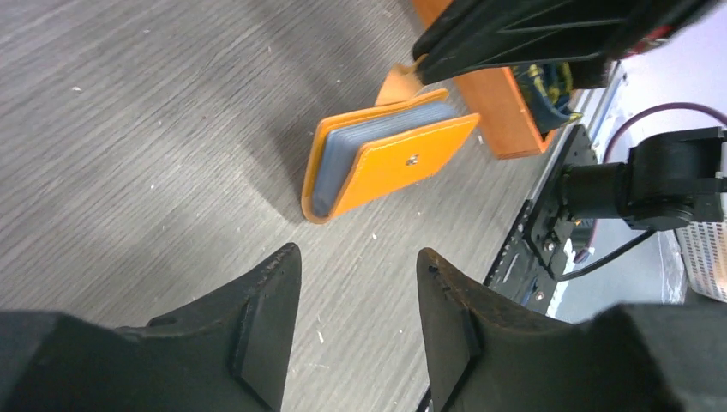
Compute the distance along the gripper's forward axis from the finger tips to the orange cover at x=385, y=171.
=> approximately 6.2 centimeters
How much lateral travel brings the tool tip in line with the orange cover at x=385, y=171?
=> right by 1.4 centimeters
